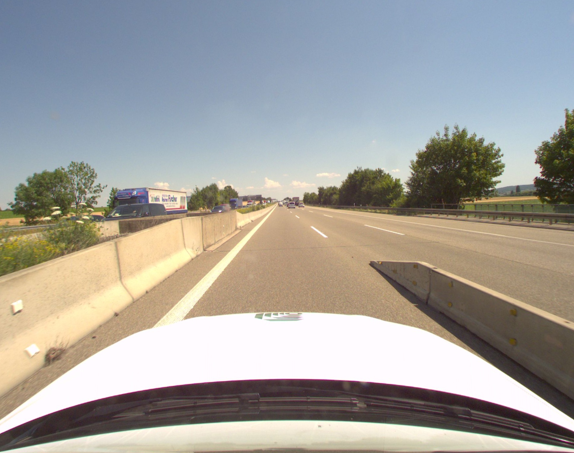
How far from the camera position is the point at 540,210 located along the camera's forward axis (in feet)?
57.4

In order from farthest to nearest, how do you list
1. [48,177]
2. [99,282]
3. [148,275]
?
[48,177]
[148,275]
[99,282]

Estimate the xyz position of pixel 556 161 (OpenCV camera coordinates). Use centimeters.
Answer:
(2114, -508, 2357)

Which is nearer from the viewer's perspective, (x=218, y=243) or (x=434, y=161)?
(x=218, y=243)

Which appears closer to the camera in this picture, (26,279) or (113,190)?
(26,279)

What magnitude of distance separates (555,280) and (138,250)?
25.4ft

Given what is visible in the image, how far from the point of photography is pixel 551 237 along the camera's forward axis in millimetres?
12165

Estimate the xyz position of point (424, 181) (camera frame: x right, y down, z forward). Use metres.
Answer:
(16.90, -5.58, 36.46)

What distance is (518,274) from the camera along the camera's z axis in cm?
628

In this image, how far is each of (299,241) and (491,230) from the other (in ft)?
33.6

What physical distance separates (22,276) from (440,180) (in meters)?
36.1

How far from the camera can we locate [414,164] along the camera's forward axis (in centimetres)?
3822

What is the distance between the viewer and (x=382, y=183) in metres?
48.9

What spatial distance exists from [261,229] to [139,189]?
20807mm

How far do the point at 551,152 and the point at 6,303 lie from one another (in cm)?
3459

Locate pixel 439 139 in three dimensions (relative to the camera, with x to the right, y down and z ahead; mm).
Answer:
(16038, -9153, 30921)

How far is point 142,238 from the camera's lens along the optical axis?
5.46 m

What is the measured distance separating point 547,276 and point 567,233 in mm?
10482

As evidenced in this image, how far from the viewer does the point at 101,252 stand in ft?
13.4

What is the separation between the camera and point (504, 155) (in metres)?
29.1

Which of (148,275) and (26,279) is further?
(148,275)

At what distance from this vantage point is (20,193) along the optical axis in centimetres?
3047

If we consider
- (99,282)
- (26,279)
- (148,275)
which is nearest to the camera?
(26,279)
